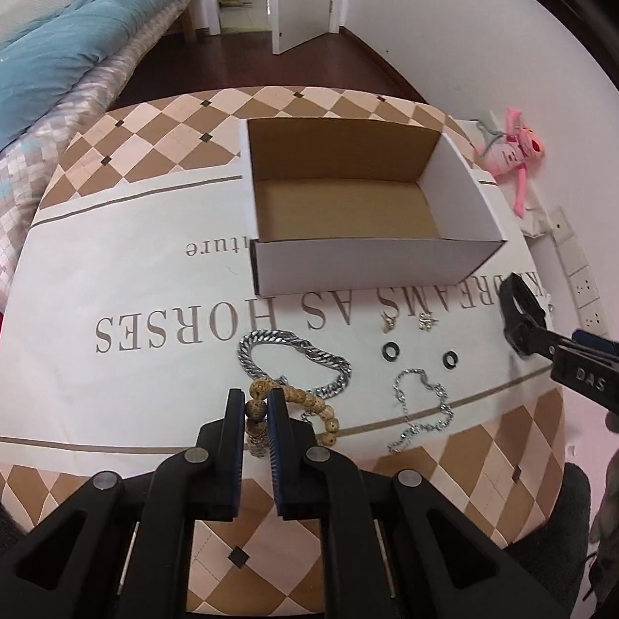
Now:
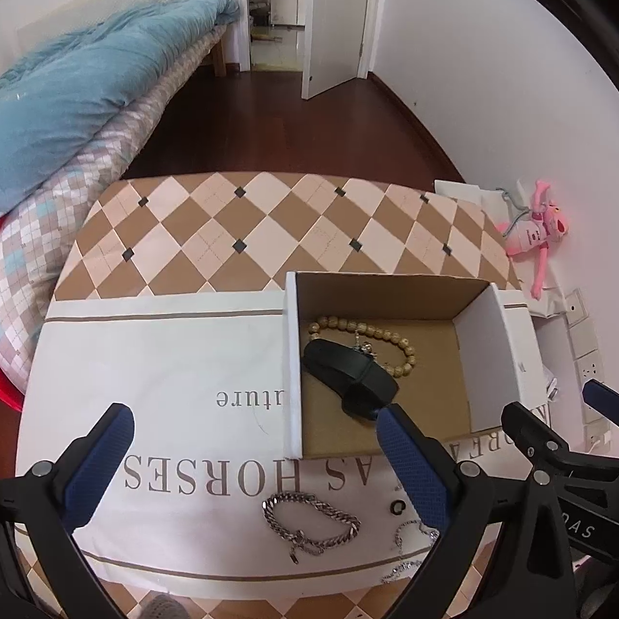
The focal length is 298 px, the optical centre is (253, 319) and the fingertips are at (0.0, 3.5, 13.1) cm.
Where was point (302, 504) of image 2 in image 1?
[281, 345]
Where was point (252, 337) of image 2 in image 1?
[218, 198]
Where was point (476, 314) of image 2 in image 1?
[437, 166]
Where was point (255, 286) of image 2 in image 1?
[220, 162]
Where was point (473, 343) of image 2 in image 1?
[442, 196]
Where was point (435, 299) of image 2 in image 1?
[391, 152]
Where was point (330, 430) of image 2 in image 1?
[298, 255]
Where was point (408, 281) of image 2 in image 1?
[358, 126]
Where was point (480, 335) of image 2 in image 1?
[447, 185]
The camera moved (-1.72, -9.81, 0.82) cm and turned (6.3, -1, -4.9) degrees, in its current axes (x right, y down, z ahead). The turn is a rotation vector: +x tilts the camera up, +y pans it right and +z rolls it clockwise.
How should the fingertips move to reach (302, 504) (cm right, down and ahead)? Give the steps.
Match in image 1: (281, 345)
Lens distortion: too large to triangulate
Estimated depth: about 19.3 cm
Right of the camera: about 3.8 cm
Down from the camera: about 14.1 cm
From the fingertips = (right, down, depth) - fingertips = (3.8, 14.1, 19.3) - (0.0, 3.5, 13.1) = (3.8, 10.6, 6.2) cm
Would the fingertips close on that exact spot? no
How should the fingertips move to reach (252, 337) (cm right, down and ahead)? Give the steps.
Match in image 1: (218, 198)
Lens distortion: too large to triangulate
Estimated depth: about 25.3 cm
Right of the camera = (x - centre x) * depth / focal length = (252 - 253) * 25.3 / 298 = -0.1 cm
Down from the camera = (y - centre y) * depth / focal length = (337 - 319) * 25.3 / 298 = 1.5 cm
From the fingertips = (right, down, depth) - fingertips = (-0.1, 1.5, 25.3) - (0.0, 3.5, 13.1) = (-0.1, -2.0, 12.2) cm
Would the fingertips close on that exact spot? no
